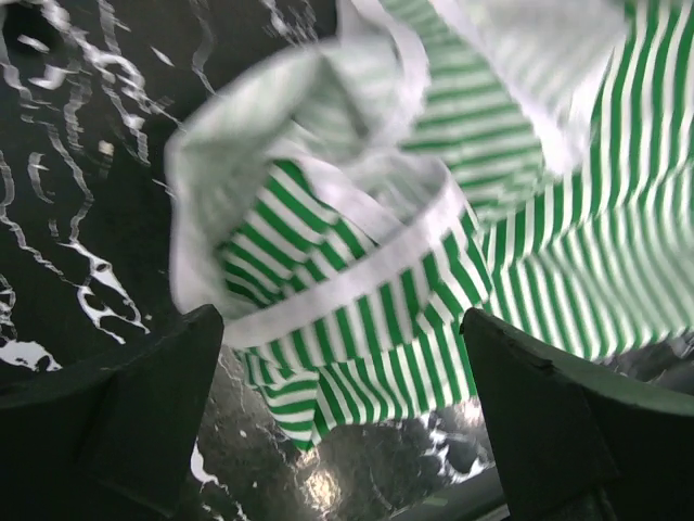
the spot at column 108, row 442 distance to camera (cm)	7.7
point-to-point distance the spot at column 676, row 100–the spot at column 108, row 442 (cm)	29.0
depth reading for the spot at column 84, row 275 (cm)	23.0
